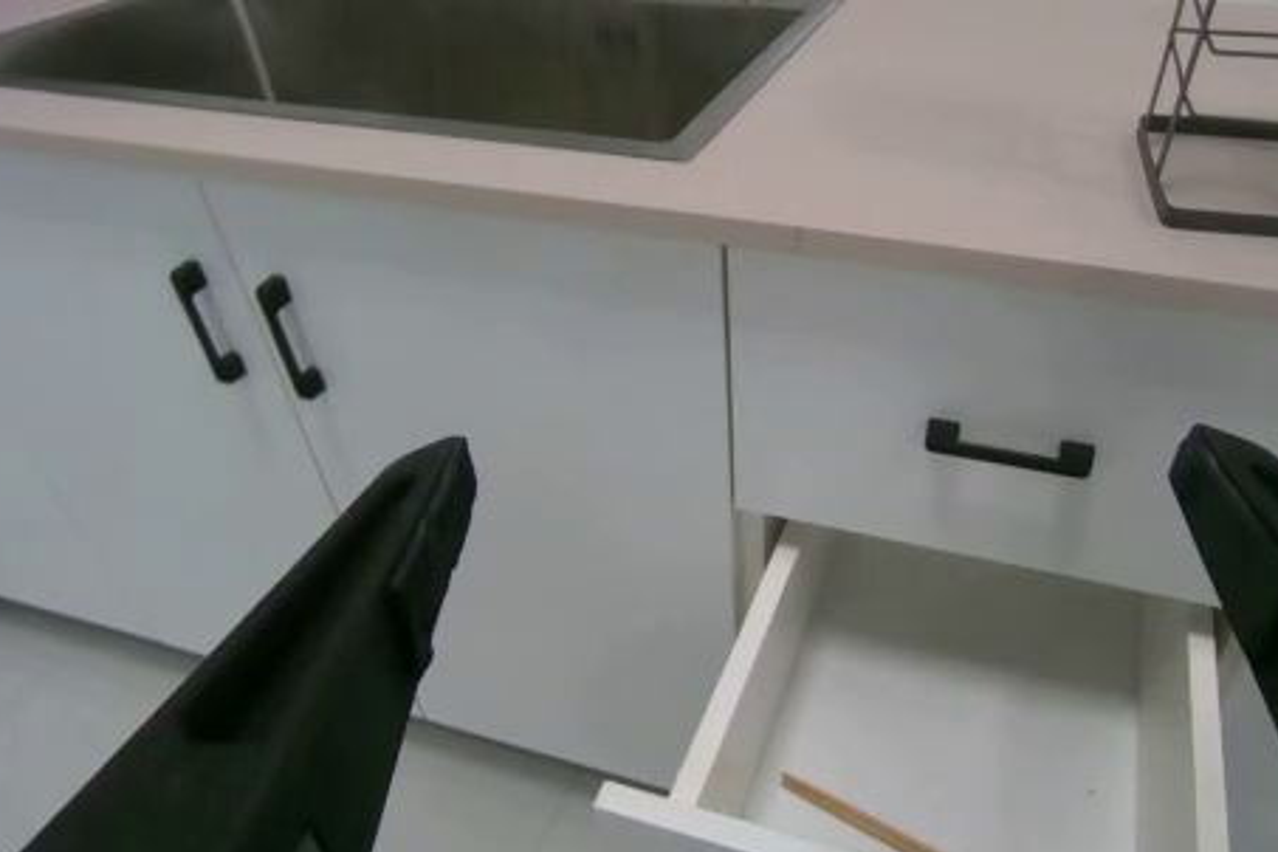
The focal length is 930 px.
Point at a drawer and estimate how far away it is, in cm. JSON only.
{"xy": [983, 692], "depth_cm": 77.8}
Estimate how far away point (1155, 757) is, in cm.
68.4
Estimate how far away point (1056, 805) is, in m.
0.708
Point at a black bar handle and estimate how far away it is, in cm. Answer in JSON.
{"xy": [187, 277], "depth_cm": 68.2}
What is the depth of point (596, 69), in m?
0.924
